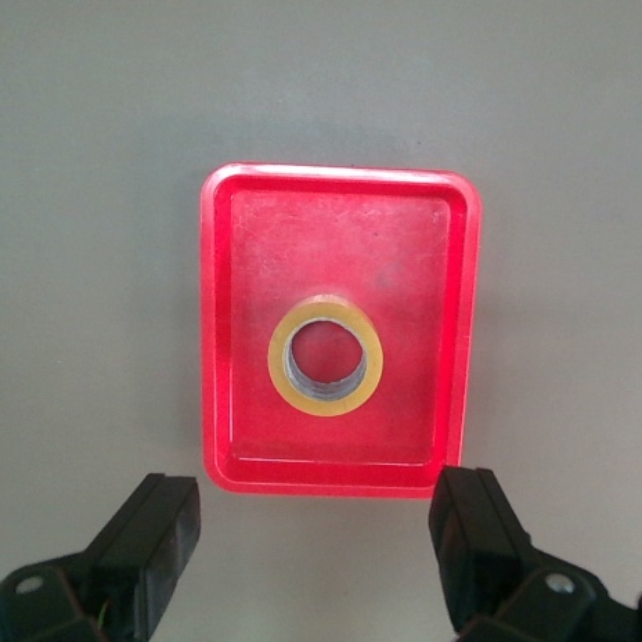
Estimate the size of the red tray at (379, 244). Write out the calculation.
Real size ≈ 32.9 cm
Edges: (331, 495), (341, 168)
Size in the image = sqrt((341 - 331)^2 + (495 - 168)^2) = 327 px
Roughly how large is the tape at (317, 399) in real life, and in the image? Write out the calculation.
Real size ≈ 11.6 cm
Edges: (325, 295), (325, 415)
Size in the image = 415 - 295 = 120 px
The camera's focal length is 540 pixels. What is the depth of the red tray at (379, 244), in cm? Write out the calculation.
Distance = focal length * real size / size in the image = 540 * 32.9 / 327 = 54.3 cm
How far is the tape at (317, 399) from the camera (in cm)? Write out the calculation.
Distance = focal length * real size / size in the image = 540 * 11.6 / 120 = 52.2 cm
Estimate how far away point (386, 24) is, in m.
0.502
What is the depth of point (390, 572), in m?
0.607
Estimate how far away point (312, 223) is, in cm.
53.3
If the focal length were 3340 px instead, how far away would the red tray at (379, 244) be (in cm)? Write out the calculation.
Distance = focal length * real size / size in the image = 3340 * 32.9 / 327 = 336.0 cm
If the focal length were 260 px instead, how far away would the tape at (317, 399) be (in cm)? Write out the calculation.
Distance = focal length * real size / size in the image = 260 * 11.6 / 120 = 25.1 cm
